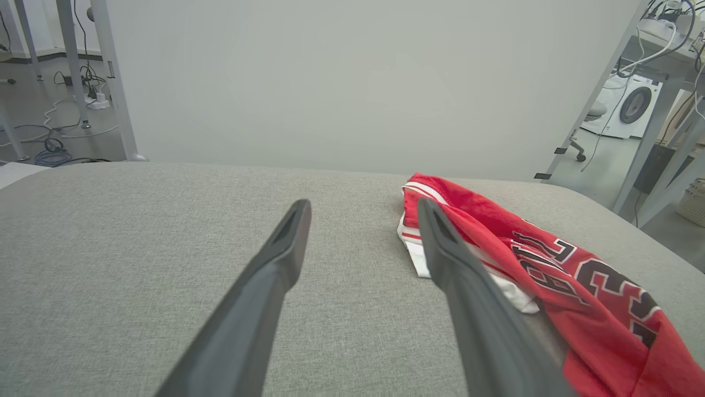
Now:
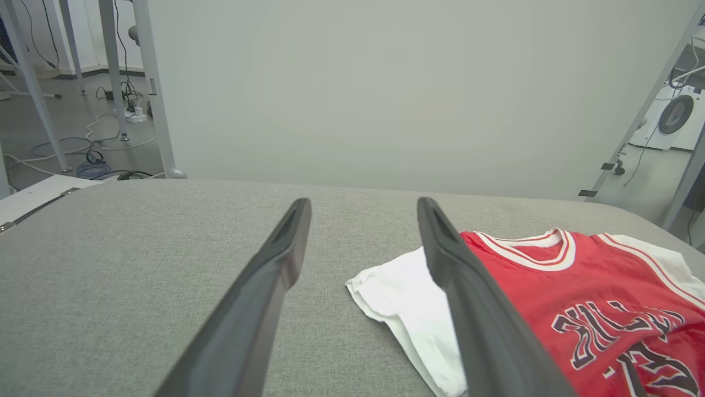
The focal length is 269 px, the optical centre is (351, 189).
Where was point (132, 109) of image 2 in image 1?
[93, 95]
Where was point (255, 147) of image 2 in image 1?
[220, 131]
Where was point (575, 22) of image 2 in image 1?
[526, 12]
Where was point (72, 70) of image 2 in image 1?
[27, 54]
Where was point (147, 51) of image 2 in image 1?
[103, 32]
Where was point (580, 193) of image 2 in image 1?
[536, 176]
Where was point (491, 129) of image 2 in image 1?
[450, 115]
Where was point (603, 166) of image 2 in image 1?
[557, 151]
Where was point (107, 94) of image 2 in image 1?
[65, 79]
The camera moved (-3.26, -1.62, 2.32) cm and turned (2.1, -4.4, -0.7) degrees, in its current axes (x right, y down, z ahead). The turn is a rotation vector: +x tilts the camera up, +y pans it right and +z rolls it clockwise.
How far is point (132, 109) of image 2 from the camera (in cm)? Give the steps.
In image 1: (93, 95)
Lens distortion: too large to triangulate
Depth ~ 160.8 cm
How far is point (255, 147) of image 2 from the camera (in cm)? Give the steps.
In image 1: (220, 131)
Lens distortion: small
Without the rotation = (220, 131) rotated by (-2.1, 4.4, 0.7) degrees = (246, 142)
Parallax in x = 246 - 255 = -9 px, too small to triangulate
Depth ~ 65.0 cm
